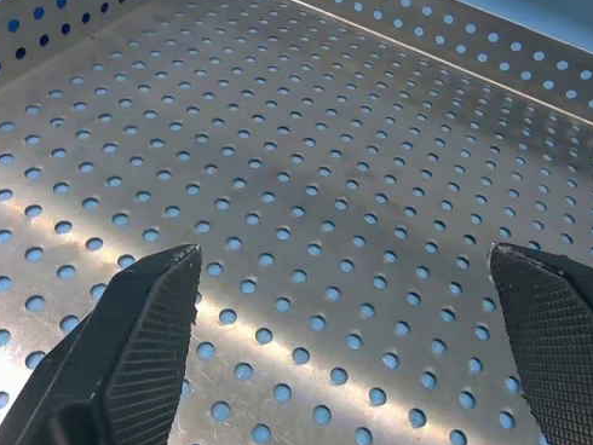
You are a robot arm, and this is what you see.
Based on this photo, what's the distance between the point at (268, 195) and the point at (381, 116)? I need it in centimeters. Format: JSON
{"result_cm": 10.5}
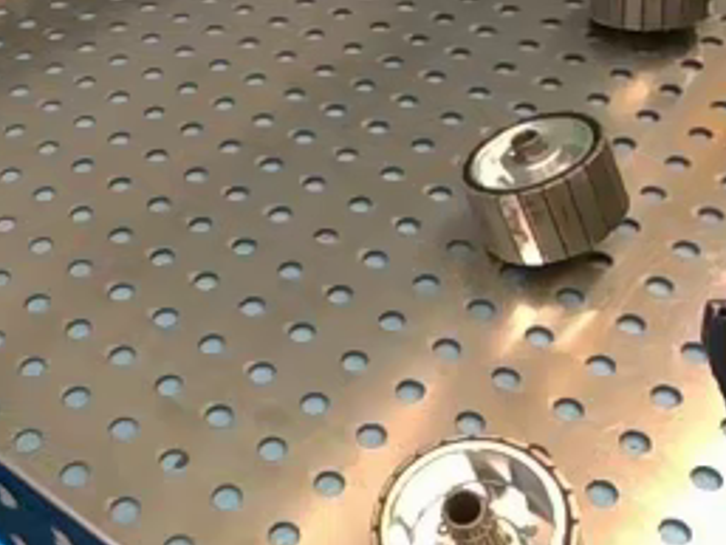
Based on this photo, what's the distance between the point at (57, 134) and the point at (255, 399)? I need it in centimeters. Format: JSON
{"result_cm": 12.6}
